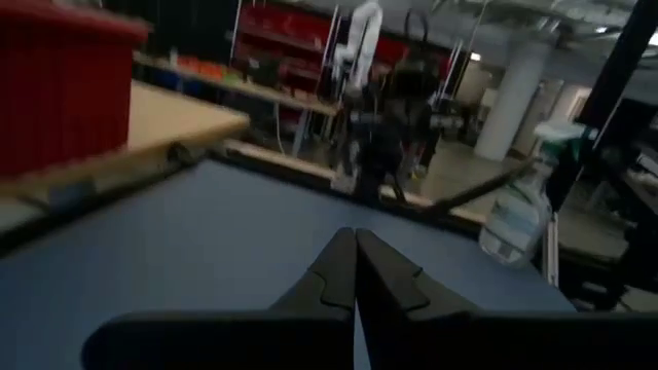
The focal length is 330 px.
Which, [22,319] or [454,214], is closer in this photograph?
[22,319]

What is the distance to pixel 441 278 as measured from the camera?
53.1cm

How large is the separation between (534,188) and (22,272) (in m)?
0.751

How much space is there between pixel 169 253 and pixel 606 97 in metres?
0.803

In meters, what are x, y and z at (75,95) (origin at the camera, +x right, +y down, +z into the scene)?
(-0.365, -0.133, 0.469)

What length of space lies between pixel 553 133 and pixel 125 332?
705mm

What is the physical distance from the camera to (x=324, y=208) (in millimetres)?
667

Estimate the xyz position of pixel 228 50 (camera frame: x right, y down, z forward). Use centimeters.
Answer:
(-110.8, -147.5, 356.3)

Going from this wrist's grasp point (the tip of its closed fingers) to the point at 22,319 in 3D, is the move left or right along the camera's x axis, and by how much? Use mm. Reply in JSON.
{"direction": "left", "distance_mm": 273}

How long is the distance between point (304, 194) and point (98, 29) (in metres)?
0.434

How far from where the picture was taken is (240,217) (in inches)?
21.45

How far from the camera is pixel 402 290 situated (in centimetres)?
6.7

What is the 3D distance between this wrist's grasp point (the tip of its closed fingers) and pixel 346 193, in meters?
0.643

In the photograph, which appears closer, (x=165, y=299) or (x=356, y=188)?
(x=165, y=299)

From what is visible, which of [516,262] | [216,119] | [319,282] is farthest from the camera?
[216,119]

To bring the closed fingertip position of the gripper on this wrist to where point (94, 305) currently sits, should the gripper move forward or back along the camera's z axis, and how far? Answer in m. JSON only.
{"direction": "forward", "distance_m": 0.201}

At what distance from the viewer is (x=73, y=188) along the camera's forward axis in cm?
48.0

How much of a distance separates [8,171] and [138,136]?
0.272 metres

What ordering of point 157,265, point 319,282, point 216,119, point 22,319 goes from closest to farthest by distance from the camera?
point 319,282 < point 22,319 < point 157,265 < point 216,119

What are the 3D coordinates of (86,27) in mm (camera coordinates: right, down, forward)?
(-329, -216, 443)

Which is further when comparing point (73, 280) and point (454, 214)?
point (454, 214)

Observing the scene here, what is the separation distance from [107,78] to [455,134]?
552 millimetres

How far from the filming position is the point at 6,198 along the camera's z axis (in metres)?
0.410

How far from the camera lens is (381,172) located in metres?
0.718

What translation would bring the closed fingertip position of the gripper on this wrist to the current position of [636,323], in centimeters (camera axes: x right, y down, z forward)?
(2.3, -0.4, -7.4)

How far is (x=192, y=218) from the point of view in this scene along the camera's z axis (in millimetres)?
504

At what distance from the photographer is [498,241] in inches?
25.50
